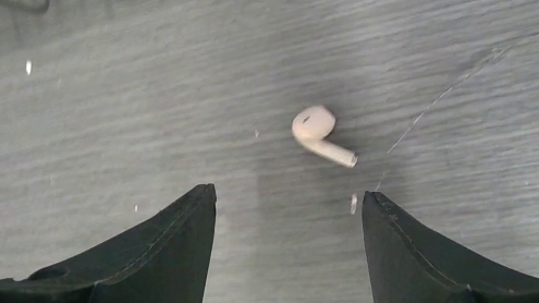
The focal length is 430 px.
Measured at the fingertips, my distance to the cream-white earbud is 4.4 centimetres.
